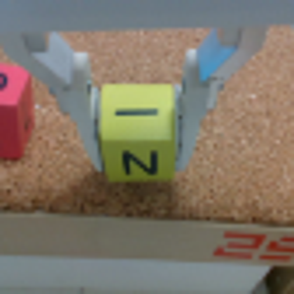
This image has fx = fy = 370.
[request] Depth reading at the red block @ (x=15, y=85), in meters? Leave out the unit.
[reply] 0.184
